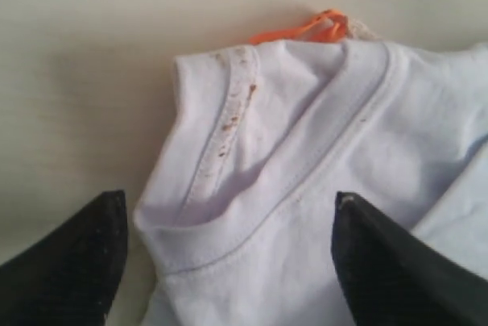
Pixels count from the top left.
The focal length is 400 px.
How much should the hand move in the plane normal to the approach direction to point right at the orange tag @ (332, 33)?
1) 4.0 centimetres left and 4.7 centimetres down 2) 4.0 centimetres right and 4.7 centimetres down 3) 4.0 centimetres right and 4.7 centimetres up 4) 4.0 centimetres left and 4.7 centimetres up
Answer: 3
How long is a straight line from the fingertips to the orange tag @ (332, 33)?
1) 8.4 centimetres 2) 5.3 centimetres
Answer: 1
